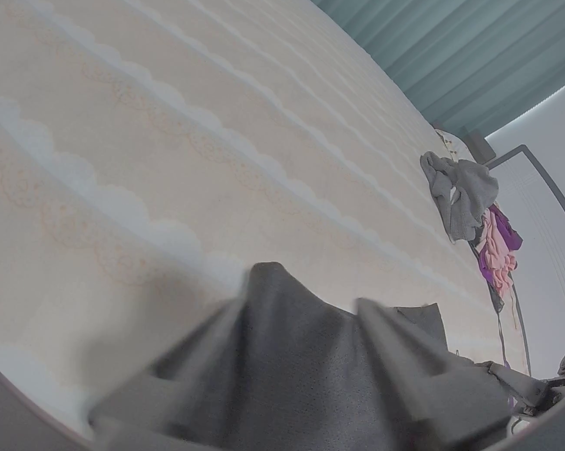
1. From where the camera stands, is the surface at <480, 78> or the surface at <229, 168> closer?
surface at <229, 168>
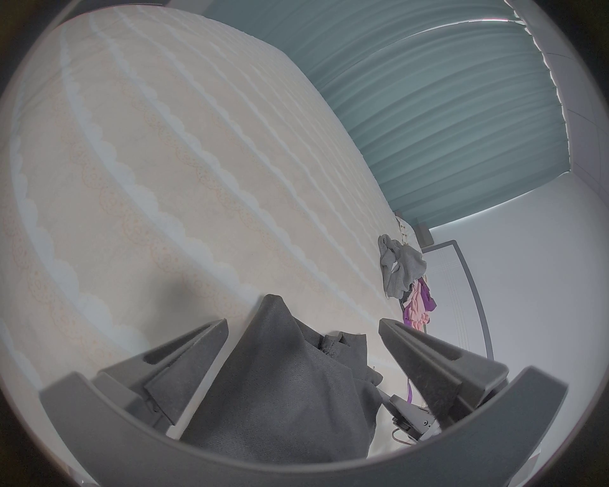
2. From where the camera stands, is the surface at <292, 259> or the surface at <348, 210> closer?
surface at <292, 259>
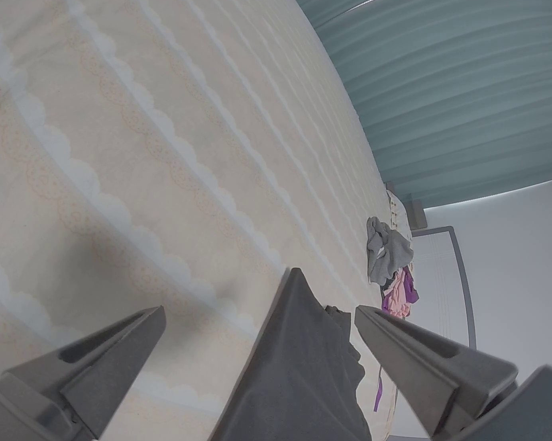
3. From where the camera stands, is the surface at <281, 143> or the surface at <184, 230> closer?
surface at <184, 230>
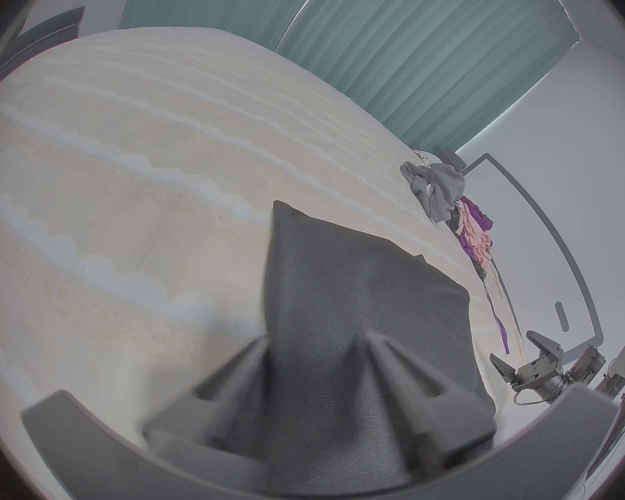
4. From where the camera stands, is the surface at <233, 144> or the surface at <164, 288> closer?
surface at <164, 288>
